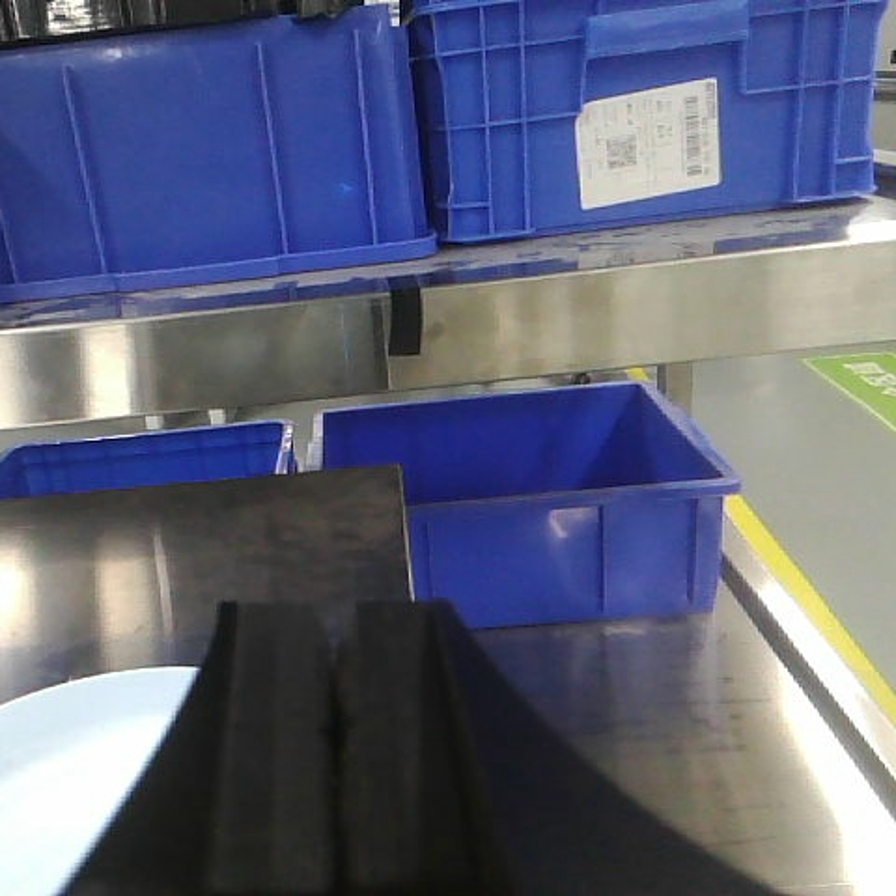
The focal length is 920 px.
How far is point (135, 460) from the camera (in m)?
1.408
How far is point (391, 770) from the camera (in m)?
0.086
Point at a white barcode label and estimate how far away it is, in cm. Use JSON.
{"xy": [650, 140], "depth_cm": 65.6}
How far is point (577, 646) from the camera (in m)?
1.129
